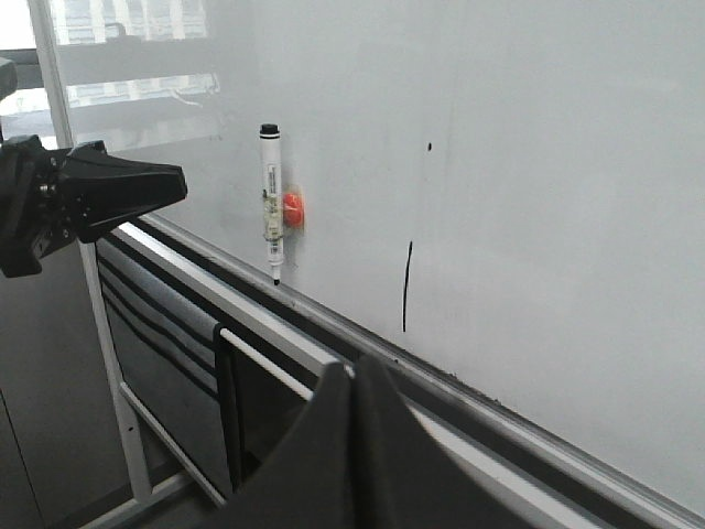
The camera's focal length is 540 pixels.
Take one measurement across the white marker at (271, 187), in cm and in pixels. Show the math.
Real span: about 13.5 cm
Edges: (269, 124), (276, 284)
Apparent span = sqrt((276 - 269)^2 + (284 - 124)^2) = 160 px
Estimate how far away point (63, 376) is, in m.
1.01
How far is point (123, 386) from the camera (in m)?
1.04
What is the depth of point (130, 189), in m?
0.35
